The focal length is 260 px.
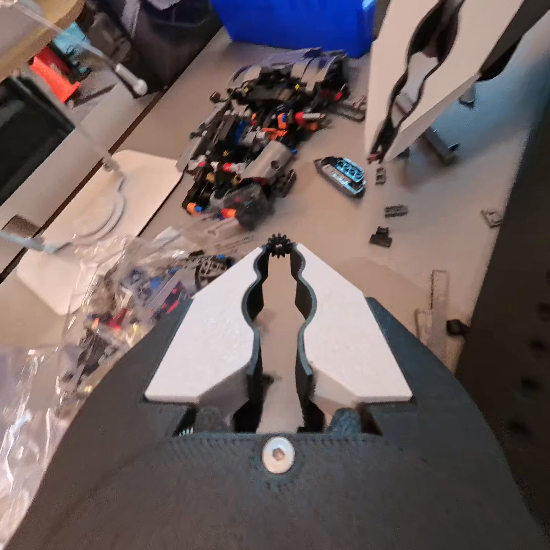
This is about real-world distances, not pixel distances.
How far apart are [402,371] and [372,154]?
0.500 feet

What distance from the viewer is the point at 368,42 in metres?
0.306

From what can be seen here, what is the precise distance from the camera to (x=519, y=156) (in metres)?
0.201

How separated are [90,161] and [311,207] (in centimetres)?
39.7

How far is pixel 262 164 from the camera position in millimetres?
224

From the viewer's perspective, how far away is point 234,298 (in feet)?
0.309

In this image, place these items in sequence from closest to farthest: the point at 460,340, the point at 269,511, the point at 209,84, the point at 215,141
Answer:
the point at 269,511
the point at 460,340
the point at 215,141
the point at 209,84

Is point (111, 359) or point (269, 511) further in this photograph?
point (111, 359)

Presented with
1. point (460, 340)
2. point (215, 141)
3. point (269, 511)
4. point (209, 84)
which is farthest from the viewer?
point (209, 84)

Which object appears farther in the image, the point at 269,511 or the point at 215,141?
the point at 215,141

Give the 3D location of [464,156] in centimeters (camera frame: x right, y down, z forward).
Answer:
(16.1, -9.9, 21.6)

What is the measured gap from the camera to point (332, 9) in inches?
11.35

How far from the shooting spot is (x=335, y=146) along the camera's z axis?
10.61 inches

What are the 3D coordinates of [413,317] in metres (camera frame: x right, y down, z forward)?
(0.096, 0.029, 0.178)

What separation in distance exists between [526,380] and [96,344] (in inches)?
12.46

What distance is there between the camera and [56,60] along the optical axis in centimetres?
278.7

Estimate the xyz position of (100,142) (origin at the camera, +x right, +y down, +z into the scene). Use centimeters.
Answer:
(-29.2, -22.2, 44.5)

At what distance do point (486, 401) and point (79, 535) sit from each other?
6.61 inches

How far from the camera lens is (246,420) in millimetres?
182

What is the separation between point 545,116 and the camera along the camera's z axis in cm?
19.1

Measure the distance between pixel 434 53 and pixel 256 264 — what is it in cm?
21.0

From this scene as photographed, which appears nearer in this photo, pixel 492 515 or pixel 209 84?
pixel 492 515

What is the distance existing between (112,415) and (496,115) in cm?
33.1
